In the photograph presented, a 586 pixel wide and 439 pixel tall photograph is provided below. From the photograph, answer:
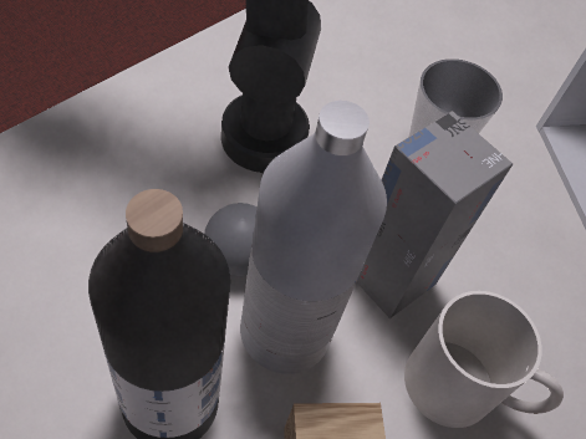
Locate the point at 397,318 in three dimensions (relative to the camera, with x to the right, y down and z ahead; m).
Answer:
(0.102, 0.098, 0.689)

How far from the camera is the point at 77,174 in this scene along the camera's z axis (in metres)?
0.733

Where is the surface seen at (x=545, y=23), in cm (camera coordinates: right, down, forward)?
(34.7, -27.1, 96.0)

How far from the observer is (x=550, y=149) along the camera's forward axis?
0.827 meters

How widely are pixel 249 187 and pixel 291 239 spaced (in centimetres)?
31.0

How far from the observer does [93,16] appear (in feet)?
5.783

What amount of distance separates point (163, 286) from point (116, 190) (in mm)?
376

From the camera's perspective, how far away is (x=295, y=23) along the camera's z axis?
0.615 meters

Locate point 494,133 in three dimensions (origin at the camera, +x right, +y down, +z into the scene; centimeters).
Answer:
(24.1, -10.3, 83.8)

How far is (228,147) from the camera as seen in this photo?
754mm

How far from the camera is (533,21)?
3.146 ft

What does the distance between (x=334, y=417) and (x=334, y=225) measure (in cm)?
19.2

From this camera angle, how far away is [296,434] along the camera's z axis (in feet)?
1.786

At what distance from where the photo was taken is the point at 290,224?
0.447m

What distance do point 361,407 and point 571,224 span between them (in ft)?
1.186

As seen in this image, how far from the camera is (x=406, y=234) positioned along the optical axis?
0.588 meters
